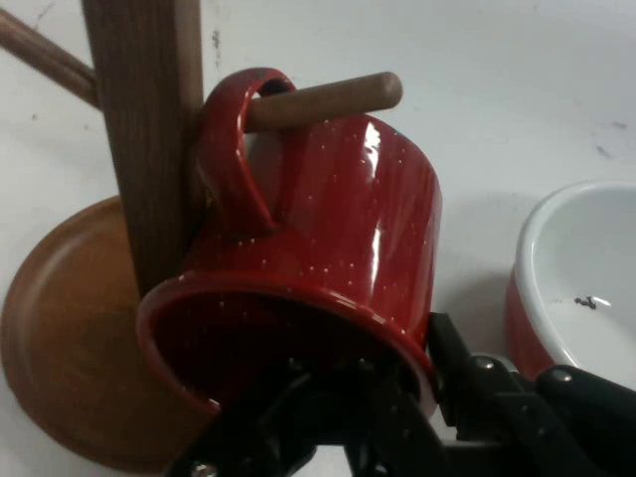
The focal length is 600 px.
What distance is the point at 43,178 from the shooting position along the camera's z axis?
0.335m

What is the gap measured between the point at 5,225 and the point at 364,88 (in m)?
0.246

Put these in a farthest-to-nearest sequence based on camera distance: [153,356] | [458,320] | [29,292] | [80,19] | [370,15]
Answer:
[370,15] → [80,19] → [458,320] → [29,292] → [153,356]

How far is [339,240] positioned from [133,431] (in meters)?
0.158

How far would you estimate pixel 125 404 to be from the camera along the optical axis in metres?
0.259

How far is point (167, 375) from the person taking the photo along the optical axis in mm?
179

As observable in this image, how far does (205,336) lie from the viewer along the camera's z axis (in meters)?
0.192

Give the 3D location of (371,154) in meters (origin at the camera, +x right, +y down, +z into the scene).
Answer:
(0.015, -0.023, 0.167)

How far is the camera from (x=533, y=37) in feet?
1.677

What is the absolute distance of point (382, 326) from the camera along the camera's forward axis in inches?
5.42

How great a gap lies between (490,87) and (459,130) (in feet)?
0.199

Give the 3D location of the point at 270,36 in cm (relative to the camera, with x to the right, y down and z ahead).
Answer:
(-3.5, -15.0, 44.8)

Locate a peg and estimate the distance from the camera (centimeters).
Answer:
(329, 99), 14.4 centimeters

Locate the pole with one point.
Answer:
(144, 128)

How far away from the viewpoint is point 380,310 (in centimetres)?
13.9

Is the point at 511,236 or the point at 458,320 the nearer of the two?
the point at 458,320

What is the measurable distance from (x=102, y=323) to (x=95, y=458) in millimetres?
59

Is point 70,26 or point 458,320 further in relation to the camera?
point 70,26

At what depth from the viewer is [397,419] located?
0.109 meters
